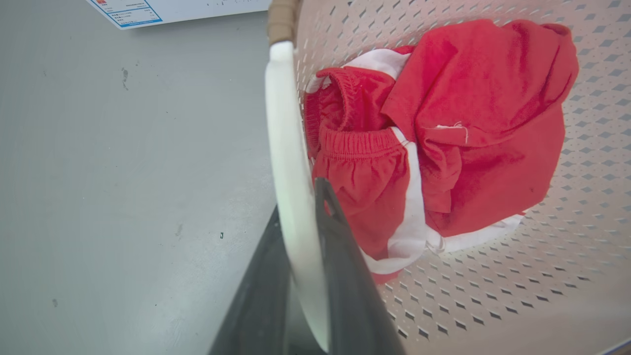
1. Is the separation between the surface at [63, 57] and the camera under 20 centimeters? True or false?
false
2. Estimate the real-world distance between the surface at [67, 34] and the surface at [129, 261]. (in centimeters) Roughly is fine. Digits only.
42
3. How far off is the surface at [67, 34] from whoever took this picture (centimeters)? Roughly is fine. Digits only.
41
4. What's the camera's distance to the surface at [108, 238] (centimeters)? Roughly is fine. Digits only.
39
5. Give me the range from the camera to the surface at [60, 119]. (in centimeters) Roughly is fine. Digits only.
40
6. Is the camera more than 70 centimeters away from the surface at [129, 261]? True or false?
false
